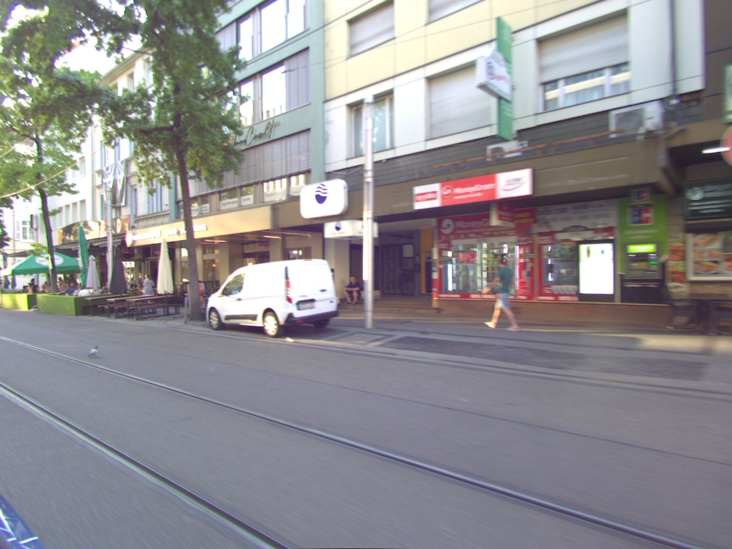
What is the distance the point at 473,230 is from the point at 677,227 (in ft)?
16.1

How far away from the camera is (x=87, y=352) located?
363 inches

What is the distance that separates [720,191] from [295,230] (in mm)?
11841

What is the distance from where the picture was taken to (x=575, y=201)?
11693 mm

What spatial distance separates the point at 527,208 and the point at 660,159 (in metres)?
4.17

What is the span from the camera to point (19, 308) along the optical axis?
24.9 m

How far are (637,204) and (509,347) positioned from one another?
5.16 metres

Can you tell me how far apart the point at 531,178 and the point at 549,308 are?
386 centimetres

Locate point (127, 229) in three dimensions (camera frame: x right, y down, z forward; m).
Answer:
(-12.22, -2.25, 23.09)

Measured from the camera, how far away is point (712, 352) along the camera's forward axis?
24.5 ft

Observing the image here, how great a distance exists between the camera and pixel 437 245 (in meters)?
17.1

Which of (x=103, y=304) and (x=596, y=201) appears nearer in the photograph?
(x=596, y=201)

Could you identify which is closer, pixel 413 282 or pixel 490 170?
pixel 490 170

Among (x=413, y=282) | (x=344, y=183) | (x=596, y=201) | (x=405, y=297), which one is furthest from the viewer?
(x=413, y=282)

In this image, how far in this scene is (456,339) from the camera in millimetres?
9777

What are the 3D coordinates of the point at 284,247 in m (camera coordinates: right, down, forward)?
(-3.41, -1.08, 18.86)

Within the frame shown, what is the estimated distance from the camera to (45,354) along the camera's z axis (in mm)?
9057

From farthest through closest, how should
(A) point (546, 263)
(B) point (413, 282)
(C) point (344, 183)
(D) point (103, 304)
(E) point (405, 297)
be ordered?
1. (D) point (103, 304)
2. (B) point (413, 282)
3. (E) point (405, 297)
4. (C) point (344, 183)
5. (A) point (546, 263)

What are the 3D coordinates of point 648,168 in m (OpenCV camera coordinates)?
(5.17, -1.90, 8.52)

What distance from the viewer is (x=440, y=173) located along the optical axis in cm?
1131

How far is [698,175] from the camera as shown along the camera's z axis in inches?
394

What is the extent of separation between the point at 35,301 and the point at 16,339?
13.6m
